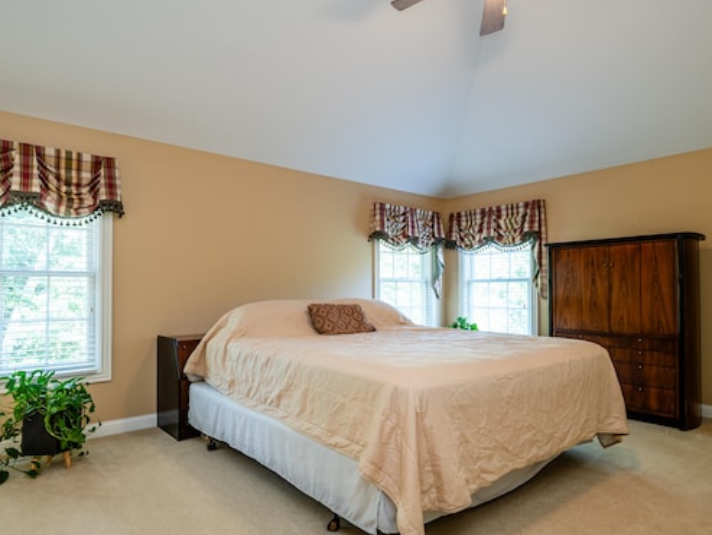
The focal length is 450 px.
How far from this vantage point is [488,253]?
5.69 meters

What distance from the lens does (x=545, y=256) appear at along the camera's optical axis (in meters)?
5.04

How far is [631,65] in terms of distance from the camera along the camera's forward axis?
3.62m

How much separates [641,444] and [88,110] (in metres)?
4.75

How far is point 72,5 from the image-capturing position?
270 centimetres

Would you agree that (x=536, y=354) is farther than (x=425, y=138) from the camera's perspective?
No

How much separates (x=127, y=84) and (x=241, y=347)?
6.72 ft

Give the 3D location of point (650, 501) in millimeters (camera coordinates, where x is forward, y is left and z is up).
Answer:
(2420, -1587, -1258)

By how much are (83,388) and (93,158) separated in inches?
67.0

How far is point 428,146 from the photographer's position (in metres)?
4.97

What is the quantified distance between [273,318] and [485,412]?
6.50 feet

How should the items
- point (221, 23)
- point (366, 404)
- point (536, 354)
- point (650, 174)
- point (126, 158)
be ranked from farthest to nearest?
point (650, 174), point (126, 158), point (221, 23), point (536, 354), point (366, 404)

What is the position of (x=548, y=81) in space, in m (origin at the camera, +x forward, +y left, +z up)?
(4.00, -1.66, 1.60)

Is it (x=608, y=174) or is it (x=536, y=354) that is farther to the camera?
(x=608, y=174)

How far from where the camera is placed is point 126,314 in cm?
361

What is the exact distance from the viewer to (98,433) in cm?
341

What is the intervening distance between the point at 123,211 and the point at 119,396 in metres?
1.46

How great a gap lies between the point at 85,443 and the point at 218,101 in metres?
2.78

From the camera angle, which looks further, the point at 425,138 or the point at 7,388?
the point at 425,138

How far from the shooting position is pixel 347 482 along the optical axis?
203cm

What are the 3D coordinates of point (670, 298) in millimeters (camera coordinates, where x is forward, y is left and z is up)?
(3727, -2575, -258)

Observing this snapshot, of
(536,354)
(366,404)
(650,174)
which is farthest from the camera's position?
(650,174)

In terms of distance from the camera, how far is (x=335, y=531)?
2104 millimetres
